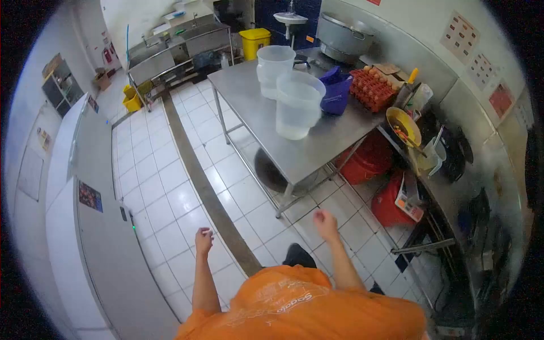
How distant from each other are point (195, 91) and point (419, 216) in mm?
2887

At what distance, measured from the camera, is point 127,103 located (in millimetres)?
1753

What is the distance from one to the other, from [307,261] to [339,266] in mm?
372

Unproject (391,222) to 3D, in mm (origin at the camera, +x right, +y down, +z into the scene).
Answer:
(1139, 512, 1342)

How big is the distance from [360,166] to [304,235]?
754mm

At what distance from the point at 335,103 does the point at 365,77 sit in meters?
0.382

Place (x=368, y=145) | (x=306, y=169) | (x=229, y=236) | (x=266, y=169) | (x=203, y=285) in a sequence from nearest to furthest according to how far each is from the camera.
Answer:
(x=203, y=285), (x=306, y=169), (x=368, y=145), (x=229, y=236), (x=266, y=169)

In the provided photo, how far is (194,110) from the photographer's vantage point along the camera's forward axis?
6.239 ft

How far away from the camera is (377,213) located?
1410mm

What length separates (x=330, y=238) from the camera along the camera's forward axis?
486 mm

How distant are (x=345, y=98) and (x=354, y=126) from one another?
6.66 inches

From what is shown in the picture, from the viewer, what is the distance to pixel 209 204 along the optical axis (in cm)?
148.6

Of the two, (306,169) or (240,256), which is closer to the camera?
(306,169)

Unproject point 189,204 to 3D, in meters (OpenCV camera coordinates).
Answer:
(-0.777, 0.331, 1.474)

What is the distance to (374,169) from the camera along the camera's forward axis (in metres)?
1.305

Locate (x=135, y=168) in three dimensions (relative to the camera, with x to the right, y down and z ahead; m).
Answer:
(-1.594, -0.006, 1.572)

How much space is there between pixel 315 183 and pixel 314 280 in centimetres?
116.3

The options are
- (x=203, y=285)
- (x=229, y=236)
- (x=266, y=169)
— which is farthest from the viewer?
(x=266, y=169)

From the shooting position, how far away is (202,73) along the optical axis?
2.022 meters

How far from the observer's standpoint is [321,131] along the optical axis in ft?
2.945

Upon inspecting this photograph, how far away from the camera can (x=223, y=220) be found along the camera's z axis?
4.646 ft
